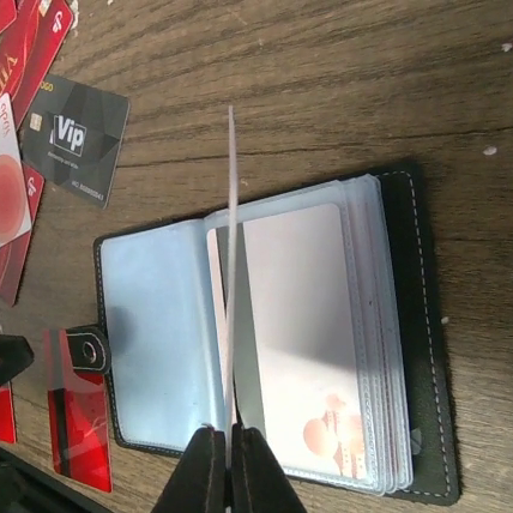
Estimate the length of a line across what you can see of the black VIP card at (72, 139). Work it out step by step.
Physical span ~ 5.4 cm
Edges: (59, 185), (89, 86)
Span in pixels = sqrt((89 - 59)**2 + (185 - 86)**2) = 103 px
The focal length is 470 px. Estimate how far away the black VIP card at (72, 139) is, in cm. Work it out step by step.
Depth = focal length * physical span / span in pixels = 470 * 5.4 / 103 = 24.6 cm
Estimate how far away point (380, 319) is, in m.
0.14
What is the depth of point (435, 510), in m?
0.14
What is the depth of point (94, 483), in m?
0.25
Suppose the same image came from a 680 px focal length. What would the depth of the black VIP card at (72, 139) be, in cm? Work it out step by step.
Depth = focal length * physical span / span in pixels = 680 * 5.4 / 103 = 35.7 cm
